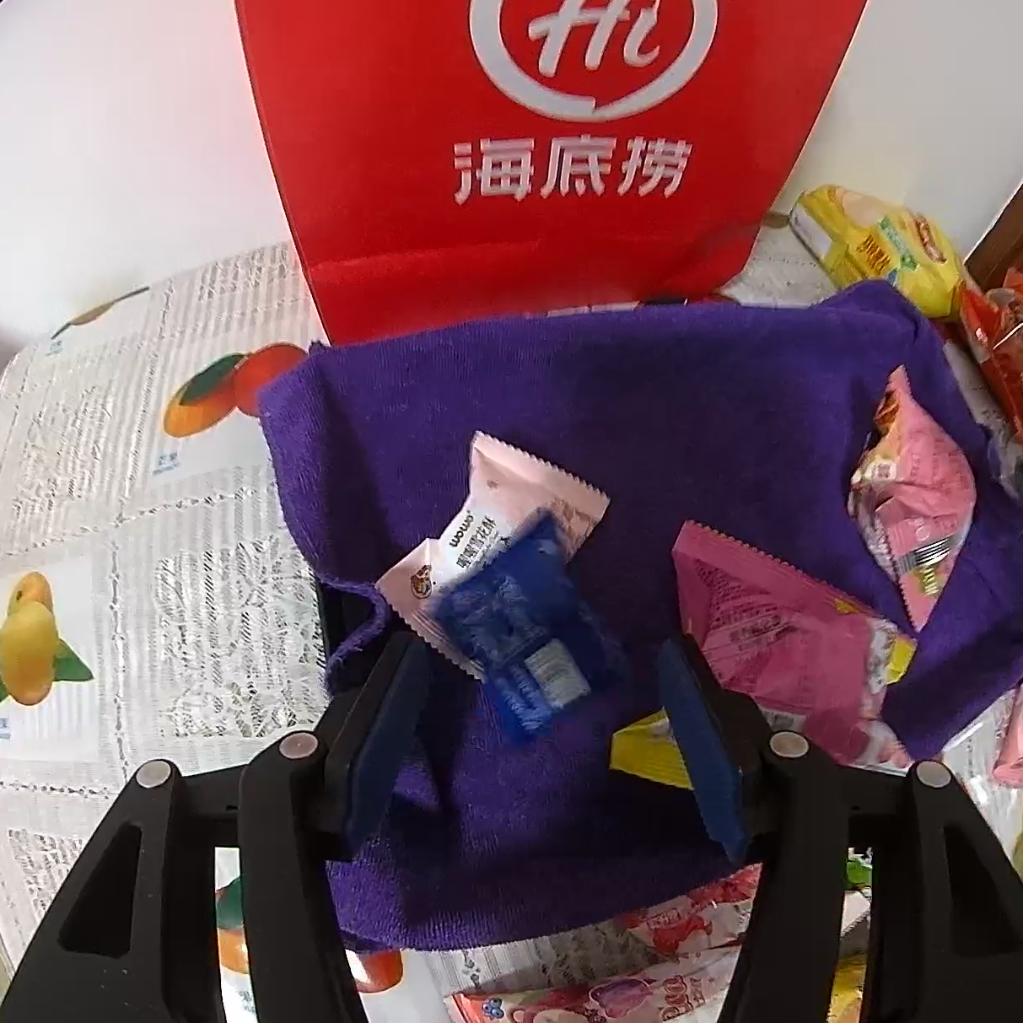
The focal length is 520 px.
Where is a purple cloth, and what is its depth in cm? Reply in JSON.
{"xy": [731, 419], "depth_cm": 22.6}
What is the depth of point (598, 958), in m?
0.13
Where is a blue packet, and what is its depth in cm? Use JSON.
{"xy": [516, 617], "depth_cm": 15.4}
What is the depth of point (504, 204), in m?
0.18
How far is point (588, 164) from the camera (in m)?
0.17
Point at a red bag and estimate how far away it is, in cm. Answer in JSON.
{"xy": [535, 118], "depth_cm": 14.4}
